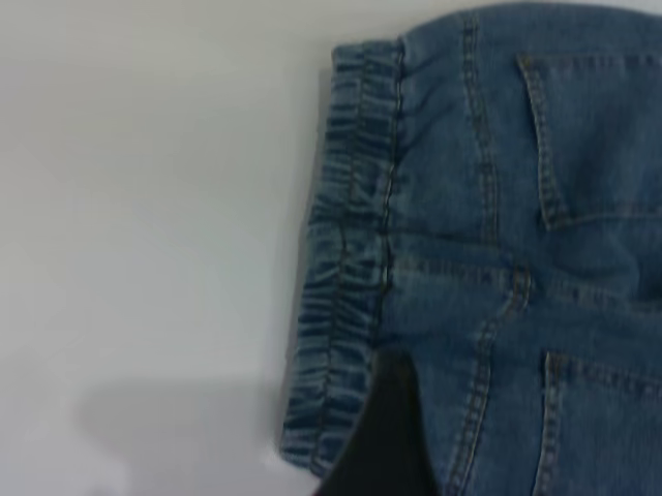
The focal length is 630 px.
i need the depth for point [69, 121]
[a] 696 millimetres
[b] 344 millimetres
b

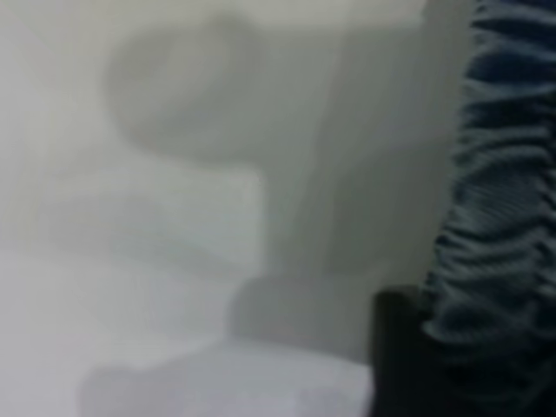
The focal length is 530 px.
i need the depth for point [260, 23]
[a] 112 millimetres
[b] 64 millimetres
a

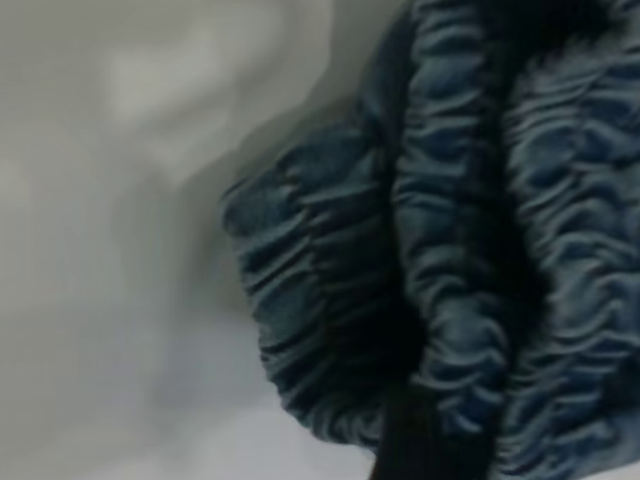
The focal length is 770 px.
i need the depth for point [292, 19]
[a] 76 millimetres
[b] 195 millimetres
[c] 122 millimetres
b

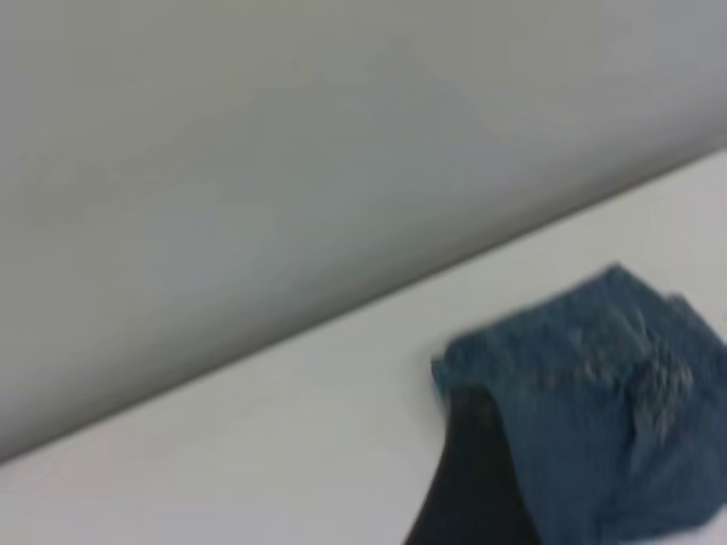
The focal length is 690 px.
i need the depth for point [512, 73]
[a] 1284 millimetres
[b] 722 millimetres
b

